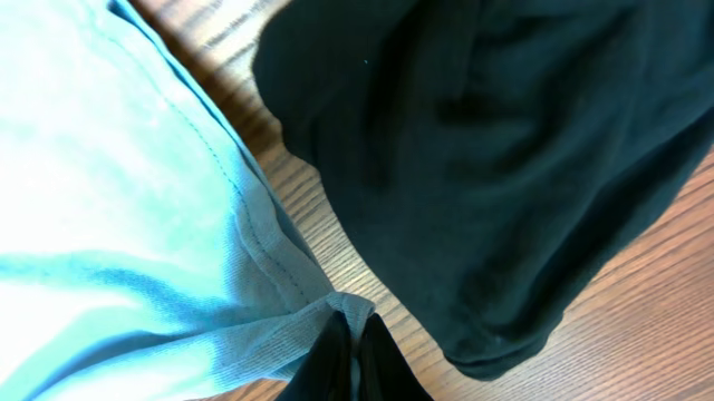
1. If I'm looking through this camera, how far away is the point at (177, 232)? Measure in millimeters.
About 150 millimeters.
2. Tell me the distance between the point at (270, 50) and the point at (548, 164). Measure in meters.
About 0.108 meters.
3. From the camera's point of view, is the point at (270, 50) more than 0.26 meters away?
No.
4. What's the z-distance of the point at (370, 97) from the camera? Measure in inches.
About 4.9 inches.
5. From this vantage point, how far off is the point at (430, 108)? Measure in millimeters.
About 120 millimeters.
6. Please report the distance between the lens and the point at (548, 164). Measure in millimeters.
About 135 millimeters.
